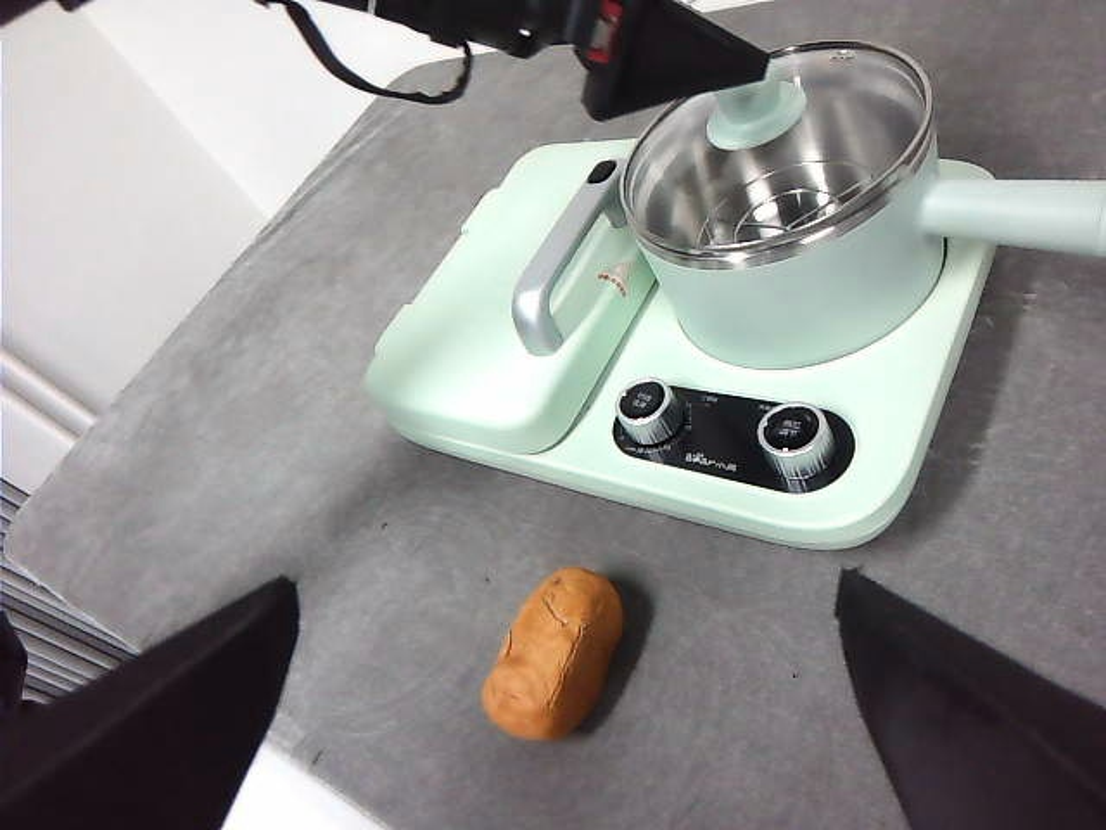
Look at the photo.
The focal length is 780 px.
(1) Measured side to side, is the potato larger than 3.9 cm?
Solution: yep
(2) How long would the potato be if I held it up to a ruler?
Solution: 8.9 cm
